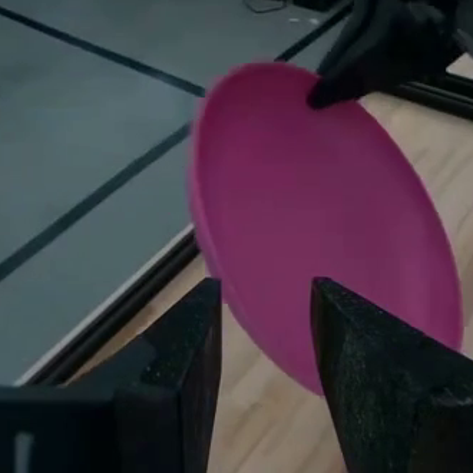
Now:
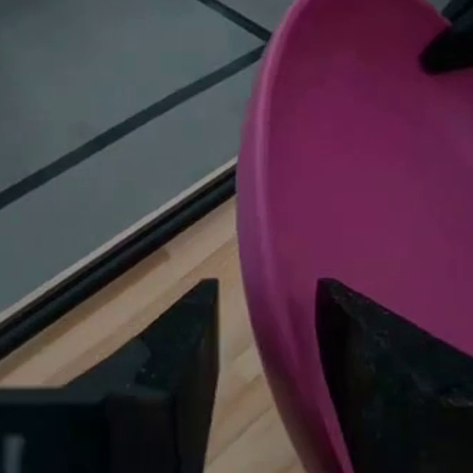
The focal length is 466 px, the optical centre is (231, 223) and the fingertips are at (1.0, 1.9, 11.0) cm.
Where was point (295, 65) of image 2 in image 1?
[222, 132]
